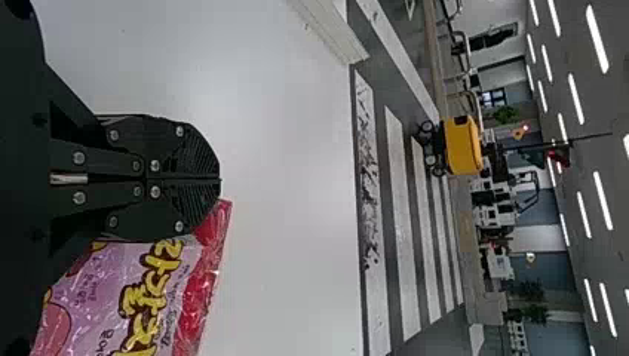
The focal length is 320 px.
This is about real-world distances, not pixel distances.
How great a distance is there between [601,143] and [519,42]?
901.0 cm

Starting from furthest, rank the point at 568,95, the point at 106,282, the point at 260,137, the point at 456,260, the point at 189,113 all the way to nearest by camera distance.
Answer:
the point at 568,95
the point at 456,260
the point at 260,137
the point at 189,113
the point at 106,282

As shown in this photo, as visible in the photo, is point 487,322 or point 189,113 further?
point 487,322

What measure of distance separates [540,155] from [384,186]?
13.765 ft

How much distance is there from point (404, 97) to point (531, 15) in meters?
9.631

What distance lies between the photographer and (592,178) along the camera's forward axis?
285.09 inches

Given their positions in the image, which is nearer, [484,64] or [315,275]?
[315,275]

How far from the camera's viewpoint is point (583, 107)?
6970 mm

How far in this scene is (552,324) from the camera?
11980 millimetres

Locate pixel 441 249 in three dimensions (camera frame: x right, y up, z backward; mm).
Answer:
(1747, -1054, -4612)

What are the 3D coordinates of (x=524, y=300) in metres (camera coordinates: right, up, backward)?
(8.097, -4.900, -12.628)

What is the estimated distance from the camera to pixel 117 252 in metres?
0.201

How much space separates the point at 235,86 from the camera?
323 mm

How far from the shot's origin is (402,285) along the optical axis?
294.0cm

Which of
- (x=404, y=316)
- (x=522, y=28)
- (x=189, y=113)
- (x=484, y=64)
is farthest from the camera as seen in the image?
(x=484, y=64)

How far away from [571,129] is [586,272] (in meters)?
4.538

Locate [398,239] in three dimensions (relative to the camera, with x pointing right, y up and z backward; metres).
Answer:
(0.741, -0.594, -3.035)

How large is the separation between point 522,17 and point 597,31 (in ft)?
25.791

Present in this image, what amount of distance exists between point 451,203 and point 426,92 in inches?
83.85

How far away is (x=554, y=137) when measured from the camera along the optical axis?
10.637 meters

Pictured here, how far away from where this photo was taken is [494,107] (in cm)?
1417.7

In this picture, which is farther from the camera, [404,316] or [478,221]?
[478,221]

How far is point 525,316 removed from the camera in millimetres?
12472
